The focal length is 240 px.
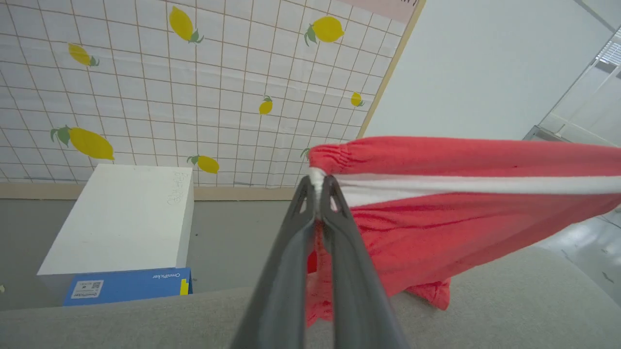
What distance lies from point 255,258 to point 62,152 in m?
0.53

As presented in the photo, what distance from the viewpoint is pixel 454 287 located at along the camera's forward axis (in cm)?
33.3

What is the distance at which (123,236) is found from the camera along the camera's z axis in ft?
1.53

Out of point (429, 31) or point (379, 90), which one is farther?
point (429, 31)

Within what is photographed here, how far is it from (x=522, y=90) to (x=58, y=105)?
158.6cm

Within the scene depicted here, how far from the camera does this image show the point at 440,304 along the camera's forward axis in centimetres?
29.3

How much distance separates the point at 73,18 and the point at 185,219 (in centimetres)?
43.1

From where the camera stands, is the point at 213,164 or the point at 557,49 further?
the point at 557,49

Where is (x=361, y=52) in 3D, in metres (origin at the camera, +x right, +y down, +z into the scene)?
(0.126, -0.266, 0.559)

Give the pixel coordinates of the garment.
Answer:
(461, 218)

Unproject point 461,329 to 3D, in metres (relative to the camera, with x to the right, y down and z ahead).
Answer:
(0.187, 0.201, 0.279)

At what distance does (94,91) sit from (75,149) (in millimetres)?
171

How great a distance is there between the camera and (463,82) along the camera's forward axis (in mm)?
915

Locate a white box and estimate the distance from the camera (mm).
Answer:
(122, 223), 484 mm

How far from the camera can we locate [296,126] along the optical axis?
64.6cm

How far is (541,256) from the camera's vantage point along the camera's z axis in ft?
1.48

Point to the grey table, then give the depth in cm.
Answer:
(509,301), 33.4 cm

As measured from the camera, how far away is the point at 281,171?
73.9cm

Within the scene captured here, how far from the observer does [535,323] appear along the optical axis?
0.31 meters

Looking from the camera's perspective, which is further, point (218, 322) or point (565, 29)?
point (565, 29)
